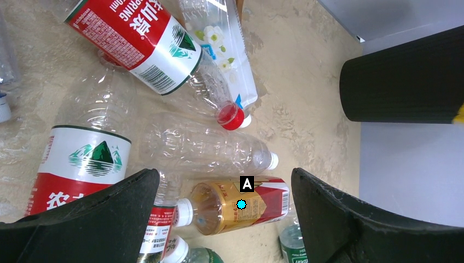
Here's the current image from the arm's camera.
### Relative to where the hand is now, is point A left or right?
Horizontally, point A is offset from the gripper to the right.

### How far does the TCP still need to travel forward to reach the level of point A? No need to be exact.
Point A lies ahead of the gripper tips, along the gripper axis, by 5 cm.

